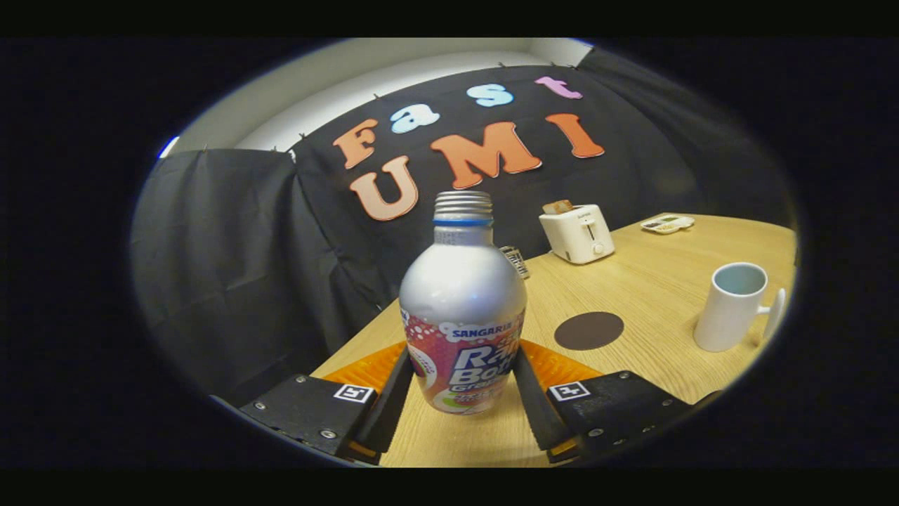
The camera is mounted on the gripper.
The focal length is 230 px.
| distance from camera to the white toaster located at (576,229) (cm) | 48.6 |
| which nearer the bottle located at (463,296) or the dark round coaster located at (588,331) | bottle |
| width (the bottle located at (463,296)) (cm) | 5.9 |
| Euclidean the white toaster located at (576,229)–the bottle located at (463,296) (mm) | 496 |
